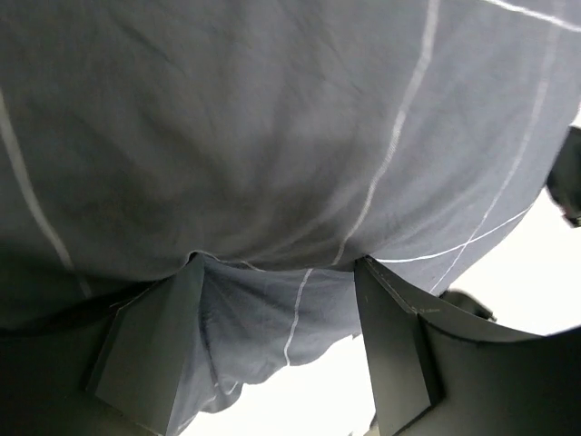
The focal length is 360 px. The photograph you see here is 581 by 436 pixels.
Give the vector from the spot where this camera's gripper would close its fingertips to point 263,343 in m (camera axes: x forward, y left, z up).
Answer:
(0.009, 0.006, -0.038)

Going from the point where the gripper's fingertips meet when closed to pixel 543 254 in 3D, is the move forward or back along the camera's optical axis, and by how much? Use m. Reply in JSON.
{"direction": "forward", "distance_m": 0.565}

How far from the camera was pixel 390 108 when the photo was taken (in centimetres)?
11.1

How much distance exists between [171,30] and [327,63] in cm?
4.0

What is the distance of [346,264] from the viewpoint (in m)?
0.144

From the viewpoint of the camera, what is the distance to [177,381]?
0.120 m

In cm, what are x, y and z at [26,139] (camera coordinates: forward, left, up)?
(7.4, 5.5, 1.7)

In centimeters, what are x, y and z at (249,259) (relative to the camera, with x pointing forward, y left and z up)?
(12.4, 1.4, -1.3)

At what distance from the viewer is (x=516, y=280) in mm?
757

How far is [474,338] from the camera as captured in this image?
0.214ft

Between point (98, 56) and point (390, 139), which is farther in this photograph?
point (390, 139)

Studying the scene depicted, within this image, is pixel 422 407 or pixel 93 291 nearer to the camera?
pixel 422 407

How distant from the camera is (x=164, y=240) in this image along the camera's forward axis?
0.101 m

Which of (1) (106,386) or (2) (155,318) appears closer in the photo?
(1) (106,386)

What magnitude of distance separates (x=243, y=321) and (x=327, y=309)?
1.47 inches

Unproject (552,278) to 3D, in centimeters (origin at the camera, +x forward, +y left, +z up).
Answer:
(70.9, -52.7, -11.5)

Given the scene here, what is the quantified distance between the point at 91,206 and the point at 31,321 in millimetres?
36

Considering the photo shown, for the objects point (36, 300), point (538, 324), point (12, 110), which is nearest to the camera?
point (12, 110)

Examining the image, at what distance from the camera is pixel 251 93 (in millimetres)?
88

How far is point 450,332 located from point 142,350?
2.94 inches

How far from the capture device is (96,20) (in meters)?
0.069

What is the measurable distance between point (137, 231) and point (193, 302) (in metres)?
0.048

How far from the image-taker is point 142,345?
92 millimetres

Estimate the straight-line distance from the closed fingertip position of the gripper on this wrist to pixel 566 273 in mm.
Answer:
773

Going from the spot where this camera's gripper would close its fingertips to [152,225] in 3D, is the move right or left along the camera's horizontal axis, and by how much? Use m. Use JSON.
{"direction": "left", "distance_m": 0.032}

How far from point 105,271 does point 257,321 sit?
0.071m

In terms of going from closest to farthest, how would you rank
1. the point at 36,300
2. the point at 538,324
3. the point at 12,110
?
the point at 12,110
the point at 36,300
the point at 538,324
